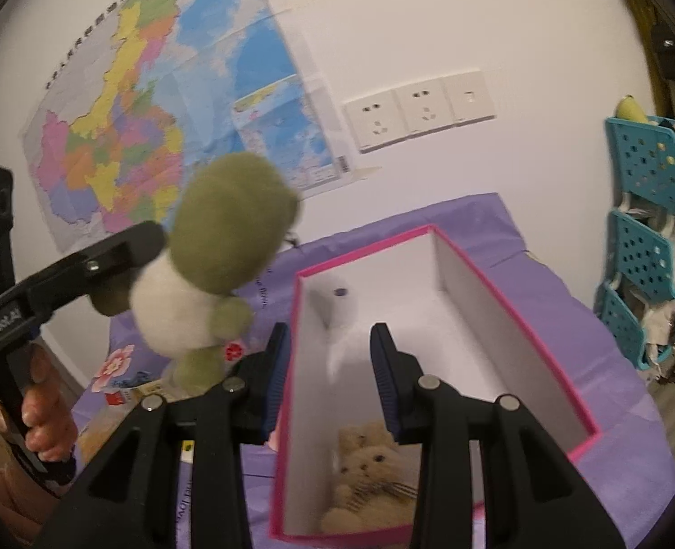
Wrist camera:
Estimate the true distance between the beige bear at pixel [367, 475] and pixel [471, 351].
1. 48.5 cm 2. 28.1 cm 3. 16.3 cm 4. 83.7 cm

3.

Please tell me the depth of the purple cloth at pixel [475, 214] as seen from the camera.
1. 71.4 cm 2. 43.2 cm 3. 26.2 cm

2.

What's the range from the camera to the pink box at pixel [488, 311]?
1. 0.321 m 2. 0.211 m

2.

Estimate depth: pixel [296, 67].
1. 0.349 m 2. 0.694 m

1.

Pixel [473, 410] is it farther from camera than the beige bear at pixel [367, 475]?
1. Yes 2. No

2.

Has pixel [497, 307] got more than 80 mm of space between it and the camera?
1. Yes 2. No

1.

